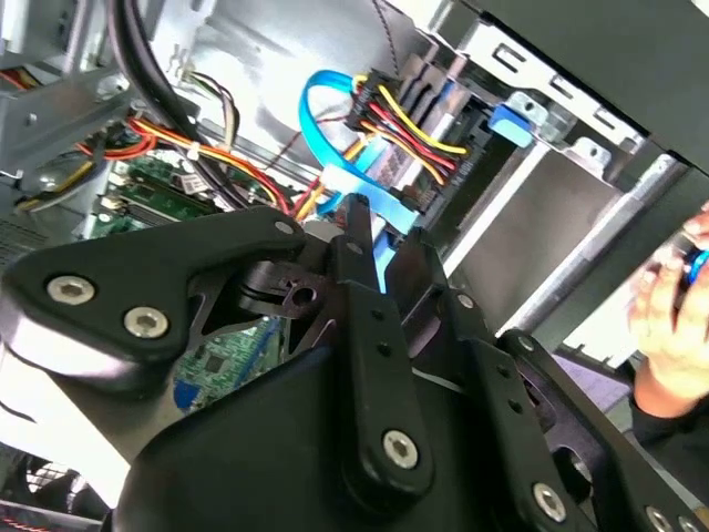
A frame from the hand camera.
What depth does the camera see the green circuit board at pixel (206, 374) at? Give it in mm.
~423 mm
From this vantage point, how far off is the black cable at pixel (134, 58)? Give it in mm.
~185 mm
